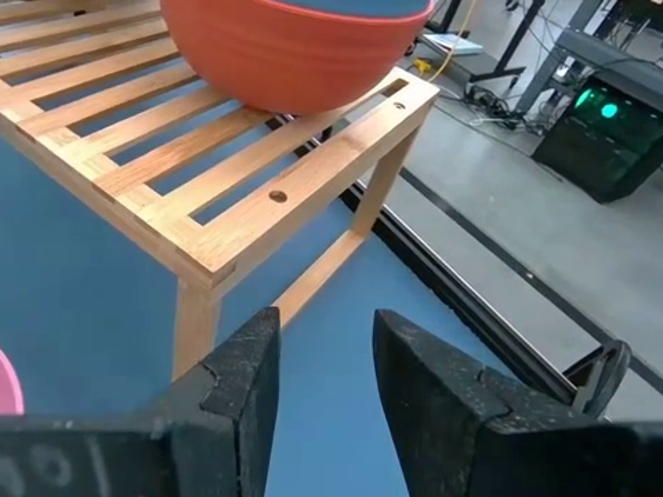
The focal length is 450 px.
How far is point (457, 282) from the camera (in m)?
0.428
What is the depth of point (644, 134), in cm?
217.0
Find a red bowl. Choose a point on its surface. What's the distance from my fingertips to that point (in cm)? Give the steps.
Where the fingertips would meet: pixel (327, 328), depth ~ 10.9 cm
Red bowl: pixel (290, 57), depth ~ 21.0 cm
Forward = object depth - fingertip depth = 21.0 - 10.9 = 10.1 cm
Right of the fingertips ~ -0.7 cm
Down from the fingertips ~ -10.9 cm
Straight-line distance = sqrt(forward**2 + right**2 + down**2) = sqrt(10.1**2 + (-0.7)**2 + (-10.9)**2) = 14.9 cm
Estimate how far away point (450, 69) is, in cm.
306.5
